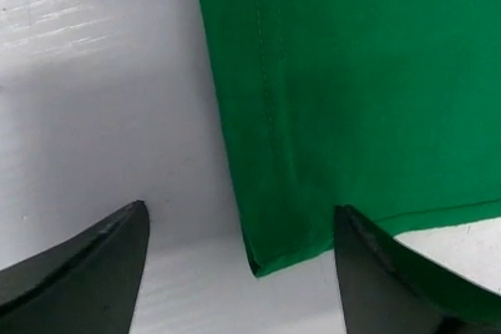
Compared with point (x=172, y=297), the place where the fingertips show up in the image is higher.
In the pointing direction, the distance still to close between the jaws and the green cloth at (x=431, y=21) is 4.2 centimetres.
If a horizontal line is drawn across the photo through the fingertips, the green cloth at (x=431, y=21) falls above it.
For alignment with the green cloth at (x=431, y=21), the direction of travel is right.
